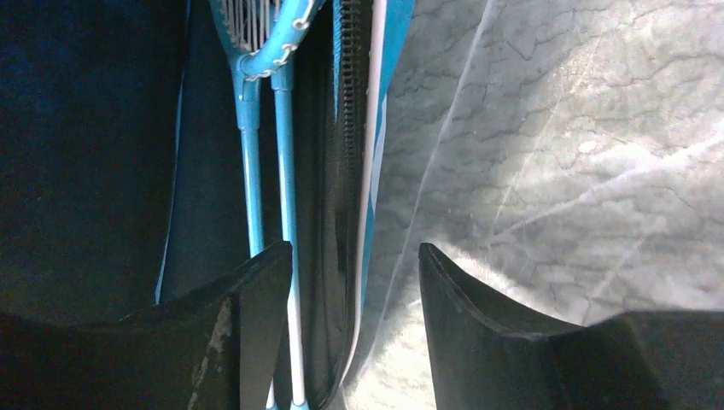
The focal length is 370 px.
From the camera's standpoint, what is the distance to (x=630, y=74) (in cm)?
10.3

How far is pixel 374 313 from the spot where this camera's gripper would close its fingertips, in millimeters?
68

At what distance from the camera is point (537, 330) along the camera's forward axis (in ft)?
0.210

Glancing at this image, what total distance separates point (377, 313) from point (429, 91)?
0.118m

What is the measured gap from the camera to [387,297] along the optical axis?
19.3 centimetres

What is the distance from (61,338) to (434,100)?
0.437 feet

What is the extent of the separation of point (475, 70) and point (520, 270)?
7.6 cm

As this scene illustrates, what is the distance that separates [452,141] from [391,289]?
8.4cm

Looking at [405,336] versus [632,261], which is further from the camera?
[405,336]

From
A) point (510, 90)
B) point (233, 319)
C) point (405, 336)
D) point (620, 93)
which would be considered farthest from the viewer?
point (405, 336)

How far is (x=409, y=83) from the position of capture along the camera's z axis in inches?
5.97

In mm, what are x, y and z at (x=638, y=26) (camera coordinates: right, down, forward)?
(73, -48, 100)

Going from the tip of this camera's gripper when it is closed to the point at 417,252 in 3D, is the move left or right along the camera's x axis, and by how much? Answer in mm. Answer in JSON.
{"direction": "right", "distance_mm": 28}

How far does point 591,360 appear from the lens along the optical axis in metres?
0.040

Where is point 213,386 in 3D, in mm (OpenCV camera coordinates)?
(-32, 37, 75)

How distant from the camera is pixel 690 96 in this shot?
96 mm

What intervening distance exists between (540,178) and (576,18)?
0.163 ft

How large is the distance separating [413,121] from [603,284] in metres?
0.091

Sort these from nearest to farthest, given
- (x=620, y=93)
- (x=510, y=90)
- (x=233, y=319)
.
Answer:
(x=233, y=319) < (x=620, y=93) < (x=510, y=90)

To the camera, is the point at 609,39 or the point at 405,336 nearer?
the point at 609,39

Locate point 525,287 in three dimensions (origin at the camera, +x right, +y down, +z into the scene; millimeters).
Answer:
(60, 32, 140)

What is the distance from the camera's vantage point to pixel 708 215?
10.0 centimetres

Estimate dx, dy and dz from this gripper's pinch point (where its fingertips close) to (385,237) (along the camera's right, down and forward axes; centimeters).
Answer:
(1.4, -0.2, 3.3)

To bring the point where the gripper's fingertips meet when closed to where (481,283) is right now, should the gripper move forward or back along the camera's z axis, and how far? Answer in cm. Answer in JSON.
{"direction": "back", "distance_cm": 5.0}

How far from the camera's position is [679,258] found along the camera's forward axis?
0.349 feet

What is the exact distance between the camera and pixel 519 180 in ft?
0.432
